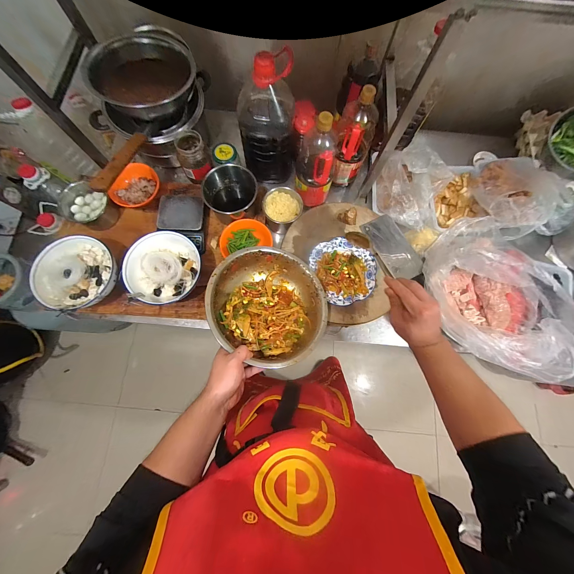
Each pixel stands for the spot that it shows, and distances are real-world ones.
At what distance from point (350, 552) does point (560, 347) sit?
26.11 inches

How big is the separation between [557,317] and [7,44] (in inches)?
68.52

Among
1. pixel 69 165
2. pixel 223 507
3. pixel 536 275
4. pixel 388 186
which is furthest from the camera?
pixel 69 165

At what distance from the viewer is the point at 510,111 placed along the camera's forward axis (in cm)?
96.1

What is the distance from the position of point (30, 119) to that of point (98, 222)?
68.8 centimetres

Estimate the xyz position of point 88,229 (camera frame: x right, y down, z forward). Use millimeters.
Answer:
(-605, -176, 742)

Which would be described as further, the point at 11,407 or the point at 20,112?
the point at 11,407

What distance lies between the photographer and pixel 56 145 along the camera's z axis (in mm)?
1060

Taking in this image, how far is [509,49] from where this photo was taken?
0.85 m

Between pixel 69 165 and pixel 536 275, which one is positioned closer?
pixel 536 275

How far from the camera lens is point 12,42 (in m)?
0.76

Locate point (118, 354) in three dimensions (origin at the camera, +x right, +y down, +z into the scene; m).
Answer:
(-1.014, 0.408, 1.468)

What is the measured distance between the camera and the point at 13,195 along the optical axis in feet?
3.62

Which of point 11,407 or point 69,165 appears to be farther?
point 11,407

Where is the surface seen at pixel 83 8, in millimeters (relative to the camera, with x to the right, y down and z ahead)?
(-594, -812, 708)

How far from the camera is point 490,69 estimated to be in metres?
0.91

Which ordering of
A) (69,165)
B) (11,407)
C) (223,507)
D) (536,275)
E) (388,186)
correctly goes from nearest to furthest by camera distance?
(223,507) → (536,275) → (388,186) → (69,165) → (11,407)

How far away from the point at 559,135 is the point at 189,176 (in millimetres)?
1194

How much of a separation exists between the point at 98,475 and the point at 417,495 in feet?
6.77

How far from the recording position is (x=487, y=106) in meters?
1.00

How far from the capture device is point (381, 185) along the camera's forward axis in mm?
771

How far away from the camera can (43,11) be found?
70.3 cm

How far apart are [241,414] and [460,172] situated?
3.345ft
